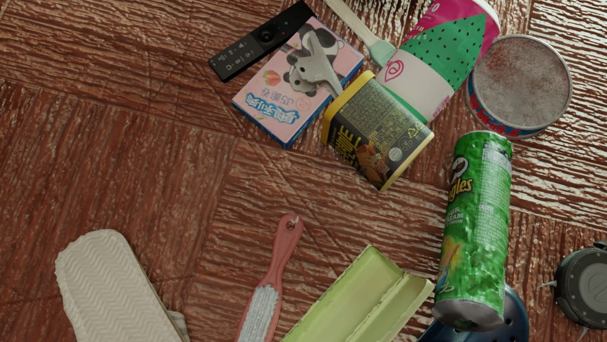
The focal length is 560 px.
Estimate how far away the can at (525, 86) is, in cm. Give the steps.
Opposite edges: (465, 87), (572, 87)
True size across the view: about 13.8 cm
Size in pixels = 572 - 465 = 107 px
Depth = focal length * true size / size in pixels = 560 * 13.8 / 107 = 72.2 cm
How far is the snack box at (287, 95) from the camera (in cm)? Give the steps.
Opposite edges: (338, 36), (258, 125)
True size across the view: about 15.1 cm
Size in pixels = sqrt((338 - 258)^2 + (125 - 36)^2) = 120 px
Depth = focal length * true size / size in pixels = 560 * 15.1 / 120 = 70.5 cm
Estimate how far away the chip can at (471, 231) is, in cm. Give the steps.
Opposite edges: (477, 131), (467, 330)
True size across the view: about 21.9 cm
Size in pixels = sqrt((477 - 467)^2 + (330 - 131)^2) = 199 px
Depth = focal length * true size / size in pixels = 560 * 21.9 / 199 = 61.6 cm
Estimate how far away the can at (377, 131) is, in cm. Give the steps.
Opposite edges: (333, 99), (407, 167)
True size across the view: about 11.4 cm
Size in pixels = sqrt((407 - 333)^2 + (167 - 99)^2) = 100 px
Depth = focal length * true size / size in pixels = 560 * 11.4 / 100 = 63.8 cm
